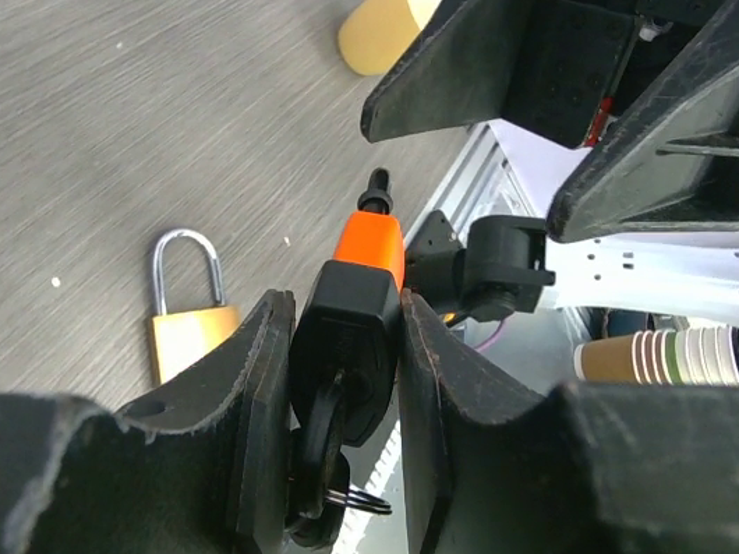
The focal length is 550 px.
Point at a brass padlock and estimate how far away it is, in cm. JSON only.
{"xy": [186, 335], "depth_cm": 36.3}
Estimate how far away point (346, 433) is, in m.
0.125
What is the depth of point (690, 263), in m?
0.436
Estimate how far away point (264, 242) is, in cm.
44.7
